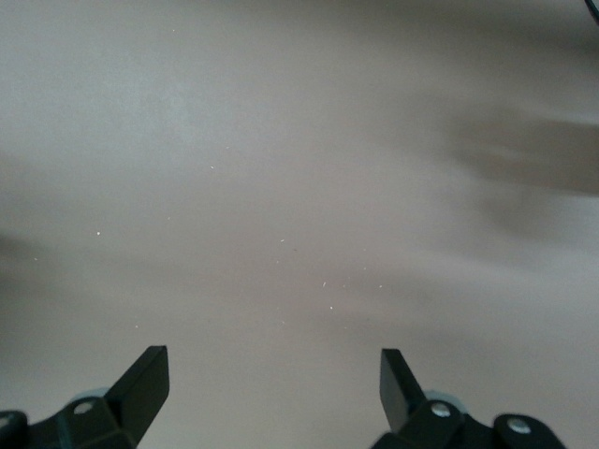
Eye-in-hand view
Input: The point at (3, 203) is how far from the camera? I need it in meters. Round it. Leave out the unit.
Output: 0.52
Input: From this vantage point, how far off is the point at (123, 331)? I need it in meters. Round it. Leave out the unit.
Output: 0.54
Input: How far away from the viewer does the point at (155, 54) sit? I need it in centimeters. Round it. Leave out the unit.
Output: 49
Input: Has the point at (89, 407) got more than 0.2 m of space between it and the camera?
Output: no
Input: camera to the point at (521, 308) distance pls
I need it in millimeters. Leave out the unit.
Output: 520
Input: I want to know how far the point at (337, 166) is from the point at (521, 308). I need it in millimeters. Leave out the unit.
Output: 336
